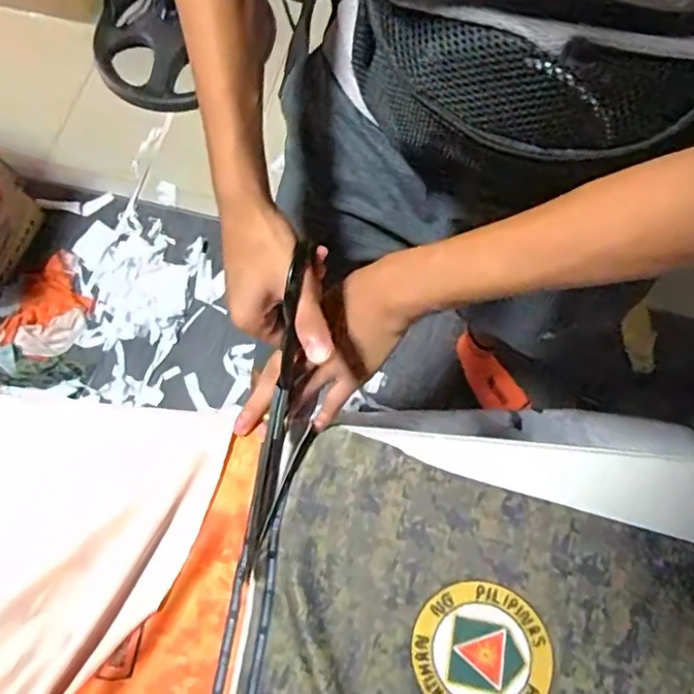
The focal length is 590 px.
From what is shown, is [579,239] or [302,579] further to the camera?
[302,579]

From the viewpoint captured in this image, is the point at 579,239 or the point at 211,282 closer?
the point at 579,239

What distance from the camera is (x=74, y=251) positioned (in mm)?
1380

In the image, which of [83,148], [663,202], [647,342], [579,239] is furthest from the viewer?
[83,148]

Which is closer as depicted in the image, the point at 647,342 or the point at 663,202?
the point at 663,202

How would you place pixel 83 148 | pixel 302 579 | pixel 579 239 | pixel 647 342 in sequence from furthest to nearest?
pixel 83 148 → pixel 647 342 → pixel 302 579 → pixel 579 239

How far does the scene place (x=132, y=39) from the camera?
60.70 inches

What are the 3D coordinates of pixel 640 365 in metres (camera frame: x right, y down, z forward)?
(0.606, 0.037, 1.236)

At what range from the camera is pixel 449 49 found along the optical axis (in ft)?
0.984

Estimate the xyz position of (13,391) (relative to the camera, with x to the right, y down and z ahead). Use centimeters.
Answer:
(-70.3, 9.5, 123.0)

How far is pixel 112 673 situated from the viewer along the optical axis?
0.412 m

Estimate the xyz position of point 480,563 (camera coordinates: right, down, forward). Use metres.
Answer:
(0.098, 0.158, 0.436)

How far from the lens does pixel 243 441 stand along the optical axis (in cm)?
46.5

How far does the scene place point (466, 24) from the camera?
0.954 feet

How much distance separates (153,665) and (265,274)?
28.9 centimetres

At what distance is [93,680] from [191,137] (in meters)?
1.332

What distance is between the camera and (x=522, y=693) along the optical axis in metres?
0.407

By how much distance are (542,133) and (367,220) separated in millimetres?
203

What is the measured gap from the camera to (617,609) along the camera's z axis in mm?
420

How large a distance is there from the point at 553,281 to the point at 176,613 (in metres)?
0.348

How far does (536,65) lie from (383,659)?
0.385 m

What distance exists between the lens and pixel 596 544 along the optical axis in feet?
1.417

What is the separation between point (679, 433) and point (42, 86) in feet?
5.593
